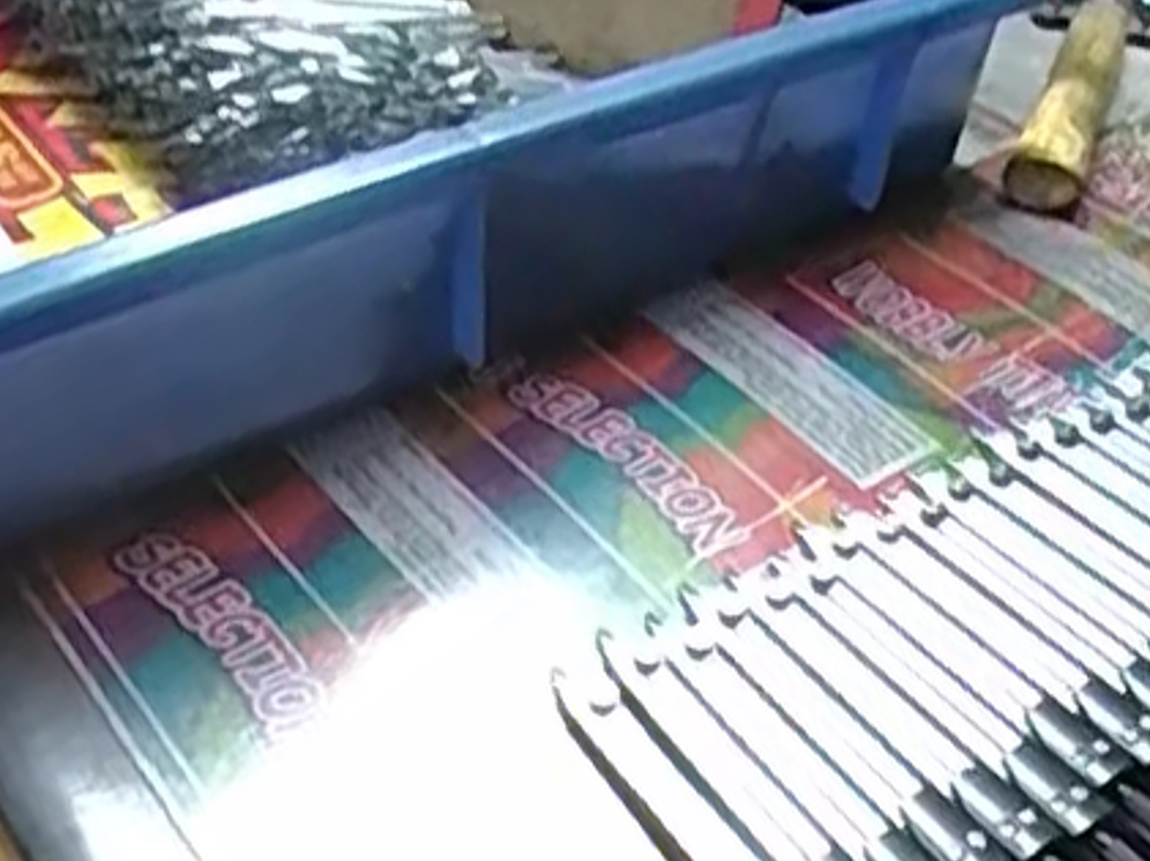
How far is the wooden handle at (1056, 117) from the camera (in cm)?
55.1
